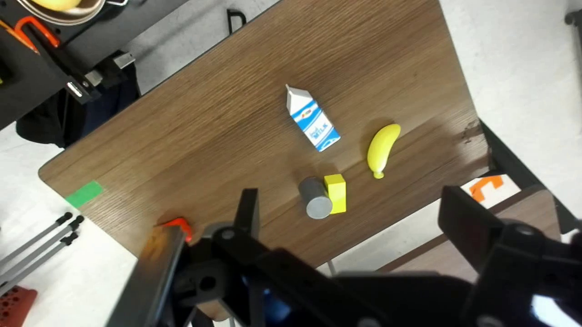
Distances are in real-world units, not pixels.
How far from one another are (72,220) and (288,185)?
1.14 m

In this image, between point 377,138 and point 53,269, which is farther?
point 53,269

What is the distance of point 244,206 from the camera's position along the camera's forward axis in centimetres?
13.7

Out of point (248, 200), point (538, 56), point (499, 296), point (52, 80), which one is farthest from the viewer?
point (538, 56)

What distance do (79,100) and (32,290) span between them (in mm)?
1463

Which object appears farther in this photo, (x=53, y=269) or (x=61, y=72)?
(x=53, y=269)

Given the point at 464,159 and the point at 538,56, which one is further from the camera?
the point at 538,56

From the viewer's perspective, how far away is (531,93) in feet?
4.34

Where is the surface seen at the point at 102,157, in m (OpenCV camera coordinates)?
(-0.283, -0.011, 0.498)

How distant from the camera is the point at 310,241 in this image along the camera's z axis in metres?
0.64

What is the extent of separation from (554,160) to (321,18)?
155.4 cm

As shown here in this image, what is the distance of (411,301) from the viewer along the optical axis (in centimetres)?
8.8

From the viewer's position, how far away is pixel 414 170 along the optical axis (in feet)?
1.95

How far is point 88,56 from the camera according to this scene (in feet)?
1.38

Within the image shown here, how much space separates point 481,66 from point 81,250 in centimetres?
173.4

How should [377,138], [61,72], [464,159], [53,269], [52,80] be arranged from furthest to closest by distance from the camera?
[53,269] > [464,159] > [377,138] > [52,80] > [61,72]

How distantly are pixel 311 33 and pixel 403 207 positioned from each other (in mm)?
365

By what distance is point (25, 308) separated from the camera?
138.7 centimetres

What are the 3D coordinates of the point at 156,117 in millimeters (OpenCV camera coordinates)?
(-197, -69, 483)

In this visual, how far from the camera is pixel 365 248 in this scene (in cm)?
164.6

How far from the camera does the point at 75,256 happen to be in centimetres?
138.8

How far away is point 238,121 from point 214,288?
0.41 m

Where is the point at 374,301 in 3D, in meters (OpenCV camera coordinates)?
(0.020, 0.033, 0.081)
